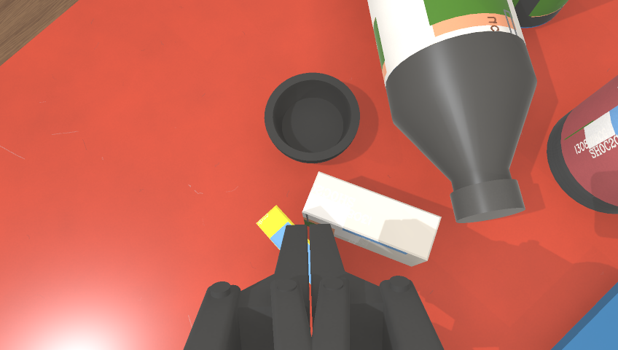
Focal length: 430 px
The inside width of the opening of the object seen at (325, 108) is 4.2 cm.
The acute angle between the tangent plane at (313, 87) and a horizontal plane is 77 degrees.
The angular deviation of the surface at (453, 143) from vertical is 39 degrees.
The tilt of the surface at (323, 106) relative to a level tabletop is 0 degrees.
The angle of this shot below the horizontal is 74 degrees.
